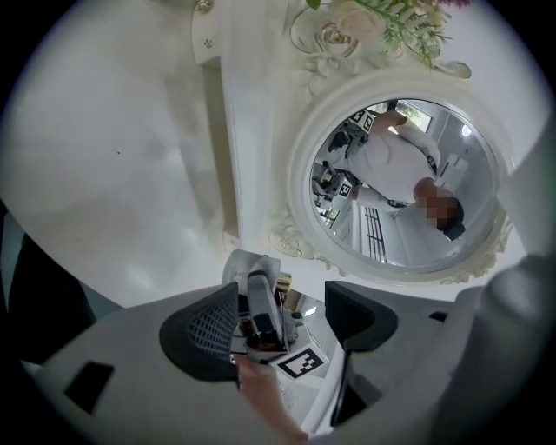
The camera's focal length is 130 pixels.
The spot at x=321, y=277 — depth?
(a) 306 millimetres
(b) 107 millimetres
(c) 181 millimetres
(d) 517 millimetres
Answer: (d)
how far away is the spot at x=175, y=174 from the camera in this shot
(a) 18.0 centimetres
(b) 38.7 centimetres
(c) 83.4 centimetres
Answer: (a)
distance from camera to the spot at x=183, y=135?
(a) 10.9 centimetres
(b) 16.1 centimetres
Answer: (b)
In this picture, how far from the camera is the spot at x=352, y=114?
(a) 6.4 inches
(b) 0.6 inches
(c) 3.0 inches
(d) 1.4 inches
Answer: (a)
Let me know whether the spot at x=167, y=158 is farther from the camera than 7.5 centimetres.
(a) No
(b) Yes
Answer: (b)
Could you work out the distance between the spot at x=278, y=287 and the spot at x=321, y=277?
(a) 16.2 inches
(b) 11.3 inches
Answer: (a)
